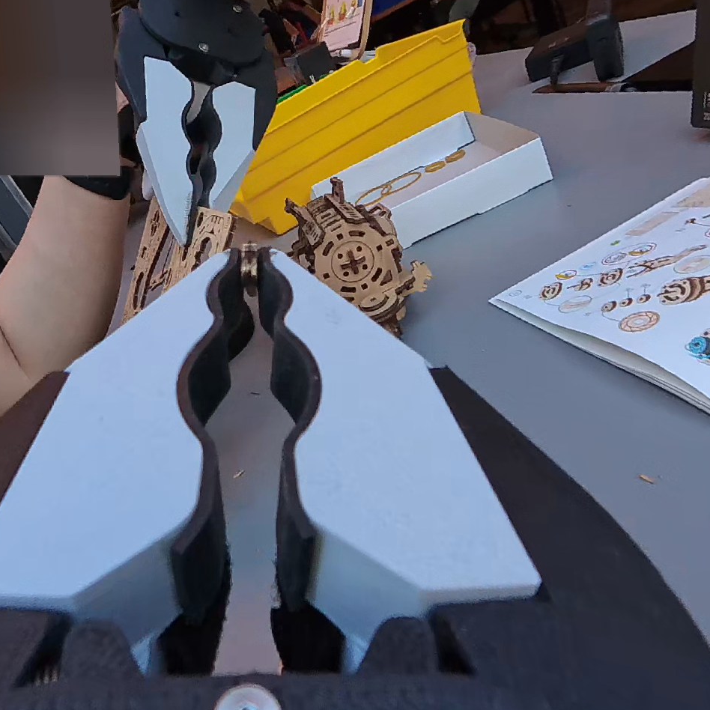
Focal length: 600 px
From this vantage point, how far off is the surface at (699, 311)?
It's 26.1 centimetres away.
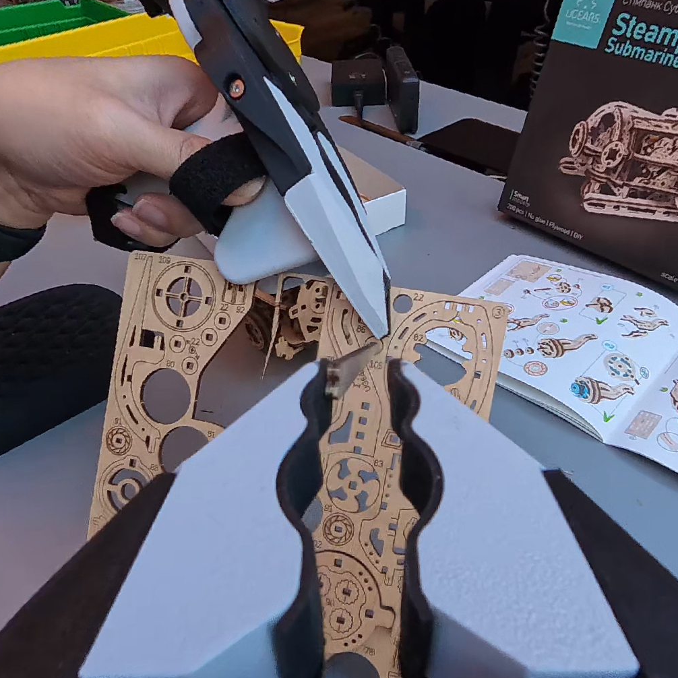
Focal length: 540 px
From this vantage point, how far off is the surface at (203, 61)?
It's 20.8 centimetres away.
